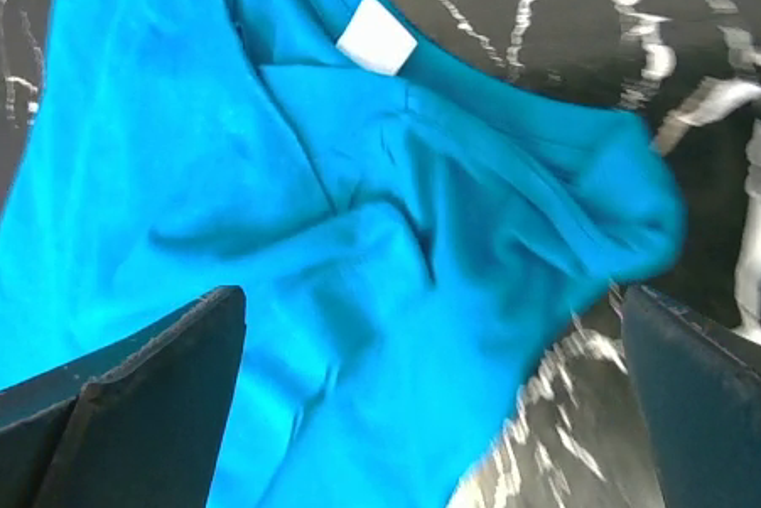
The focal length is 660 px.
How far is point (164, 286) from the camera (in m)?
0.242
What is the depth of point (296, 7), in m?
0.226
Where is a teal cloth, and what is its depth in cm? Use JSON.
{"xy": [415, 226], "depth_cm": 21.0}
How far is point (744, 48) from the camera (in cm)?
19.1
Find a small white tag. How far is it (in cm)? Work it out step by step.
Pixel: (373, 41)
Edges: (351, 20), (405, 60)
Apparent size = √((405 − 351)² + (60 − 20)²) = 67 px
Real size ≈ 2.4 cm
Distance from the camera = focal length × real size / apparent size = 660 × 2.4 / 67 = 23.6 cm
